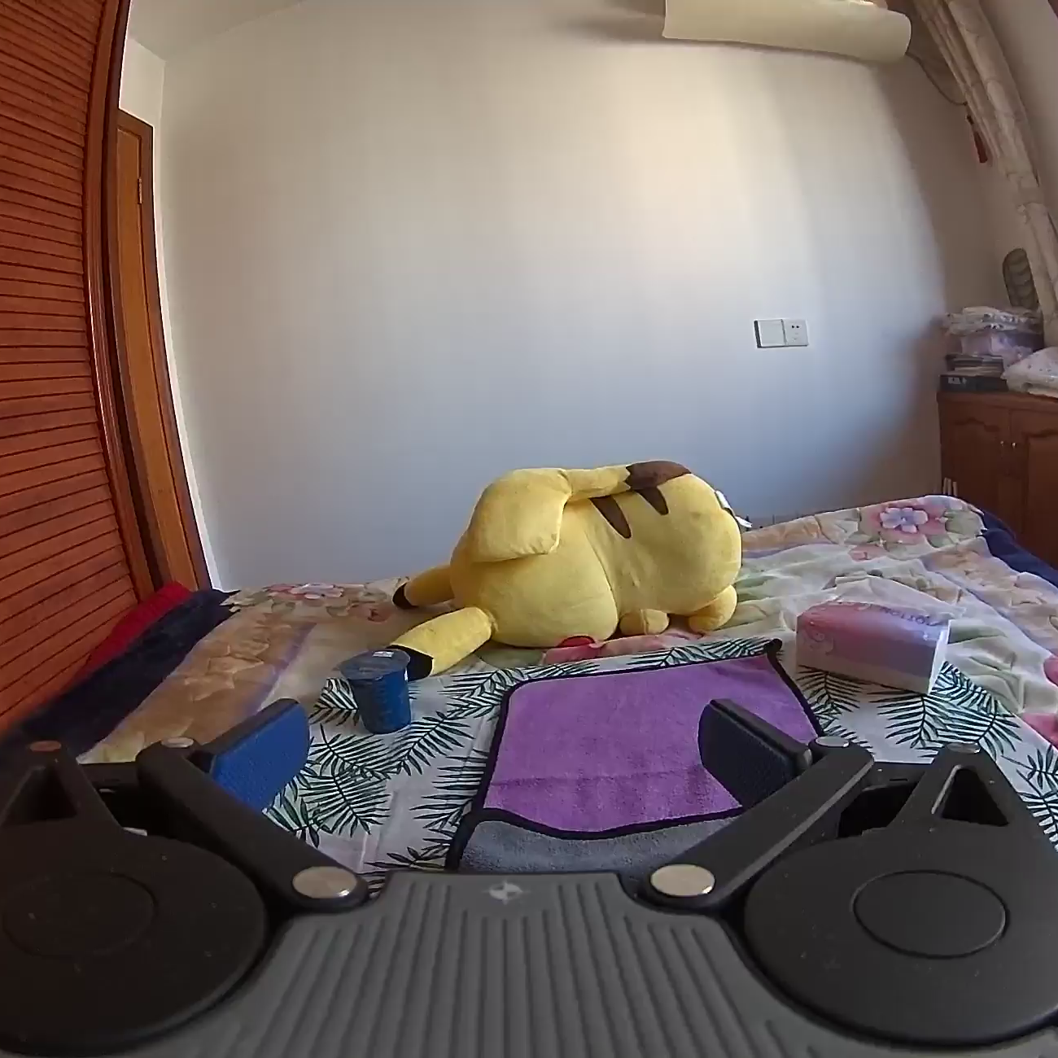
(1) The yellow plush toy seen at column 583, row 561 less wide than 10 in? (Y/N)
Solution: Y
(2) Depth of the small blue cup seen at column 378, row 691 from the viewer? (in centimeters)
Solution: Depth: 56.1 cm.
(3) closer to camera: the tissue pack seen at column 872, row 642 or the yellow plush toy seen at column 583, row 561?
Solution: The nearer one is the tissue pack.
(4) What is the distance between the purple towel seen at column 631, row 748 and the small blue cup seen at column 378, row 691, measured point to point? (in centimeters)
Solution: Somewhere around 24.1 cm.
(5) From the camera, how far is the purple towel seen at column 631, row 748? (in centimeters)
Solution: 49.3 cm from the camera.
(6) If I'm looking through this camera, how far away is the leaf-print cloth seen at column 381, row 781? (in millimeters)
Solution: Somewhere near 496 mm.
